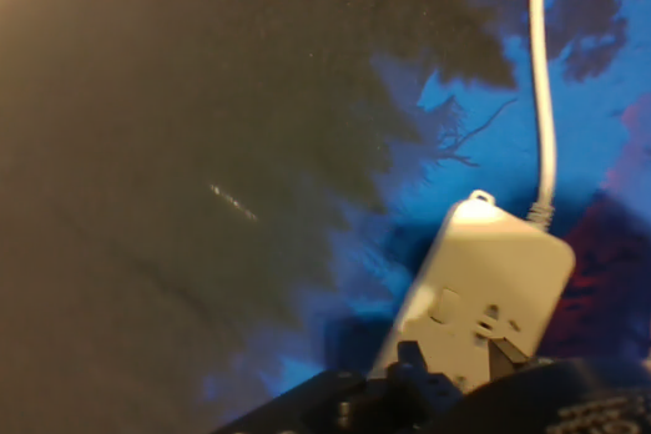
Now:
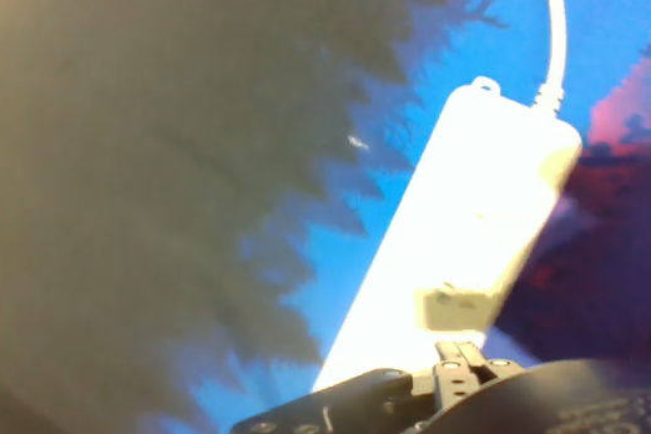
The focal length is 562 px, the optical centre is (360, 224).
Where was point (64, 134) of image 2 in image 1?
out of view
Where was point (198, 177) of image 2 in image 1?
[157, 305]
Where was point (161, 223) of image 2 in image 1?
[108, 358]
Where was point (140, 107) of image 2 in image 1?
[93, 229]
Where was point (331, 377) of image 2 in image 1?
out of view
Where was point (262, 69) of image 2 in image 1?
[237, 193]
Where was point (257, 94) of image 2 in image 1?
[230, 218]
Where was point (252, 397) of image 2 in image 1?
out of view
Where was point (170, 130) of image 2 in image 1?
[127, 254]
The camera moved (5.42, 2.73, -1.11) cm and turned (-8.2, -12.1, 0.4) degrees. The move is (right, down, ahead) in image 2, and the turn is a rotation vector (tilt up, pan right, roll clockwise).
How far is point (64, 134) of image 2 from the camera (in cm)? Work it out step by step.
In image 1: out of view, so can't triangulate
Estimated depth: about 34.6 cm
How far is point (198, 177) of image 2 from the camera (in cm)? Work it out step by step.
In image 1: (157, 305)
Lens distortion: small
Without the rotation = (157, 305) rotated by (8.2, 12.1, -0.4) degrees = (285, 223)
Parallax in x = 285 - 198 = 87 px
Pixels from centre = 285 - 360 = -75 px
Depth = (focal length * move right - pixels from centre * move ahead) / parallax = (562 * 5.42 - (-75) * (-1.11)) / 87 = (3046.04 - 83.25) / 87 = 2962.79 / 87 = 34.1 cm
